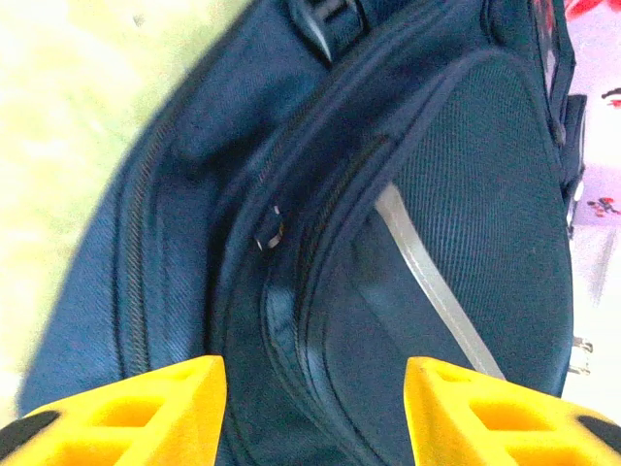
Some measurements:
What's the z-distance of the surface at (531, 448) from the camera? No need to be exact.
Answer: The depth is 5 centimeters.
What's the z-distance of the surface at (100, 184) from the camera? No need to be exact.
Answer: The depth is 14 centimeters.
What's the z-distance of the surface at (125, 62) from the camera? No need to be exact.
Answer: The depth is 15 centimeters.
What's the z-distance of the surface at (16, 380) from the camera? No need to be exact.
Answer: The depth is 13 centimeters.
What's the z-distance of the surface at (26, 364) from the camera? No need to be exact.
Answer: The depth is 13 centimeters.
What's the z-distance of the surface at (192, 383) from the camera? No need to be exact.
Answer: The depth is 7 centimeters.
